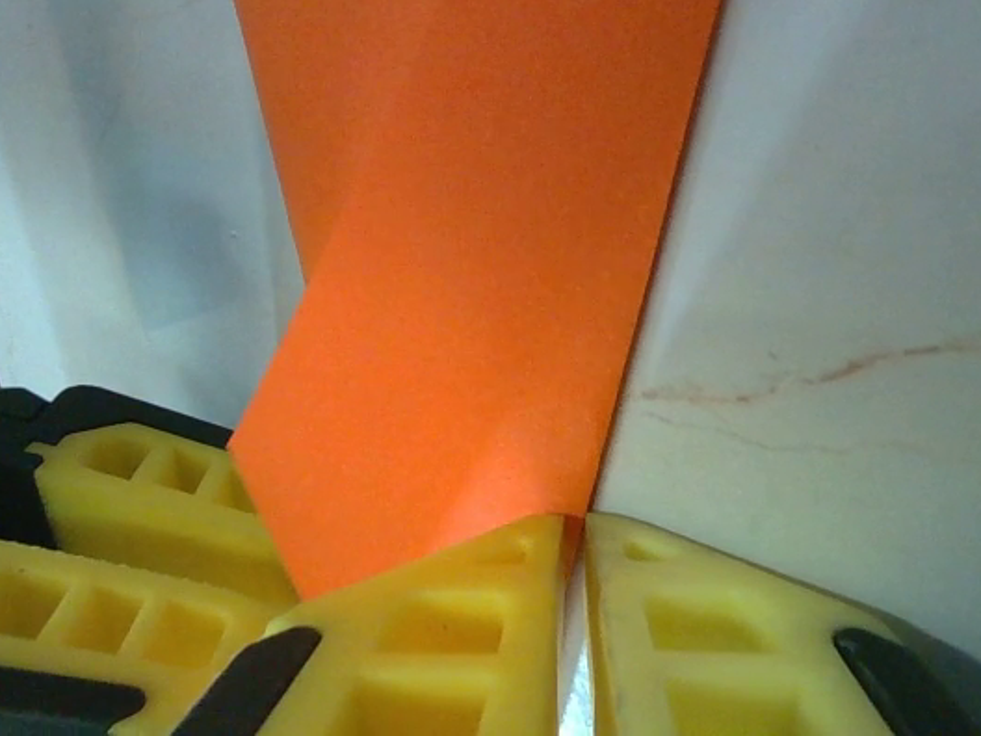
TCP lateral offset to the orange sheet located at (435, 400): Left: 19 millimetres.
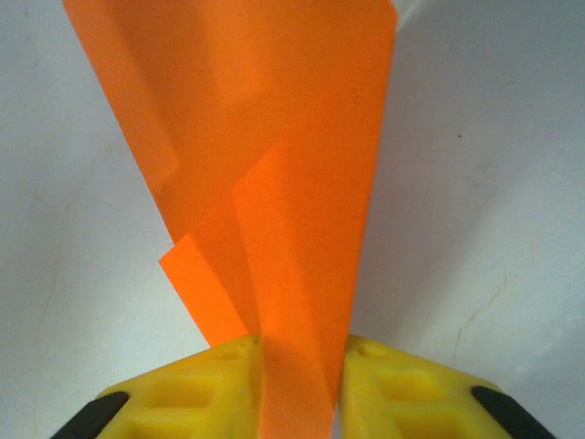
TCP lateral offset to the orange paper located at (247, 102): Left: 16 millimetres.
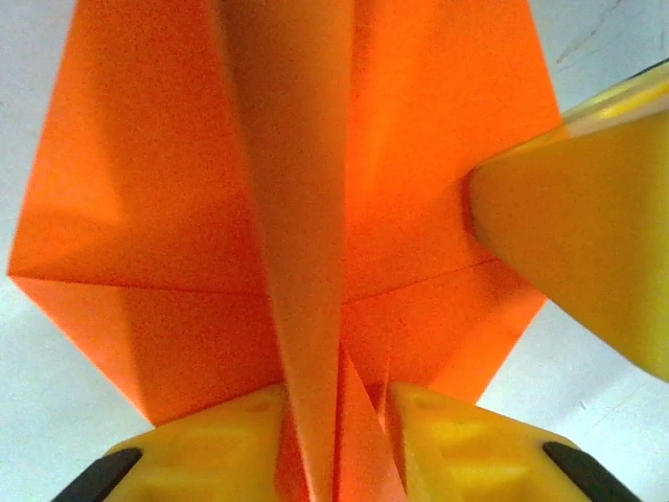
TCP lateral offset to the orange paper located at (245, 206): Left: 19 millimetres.
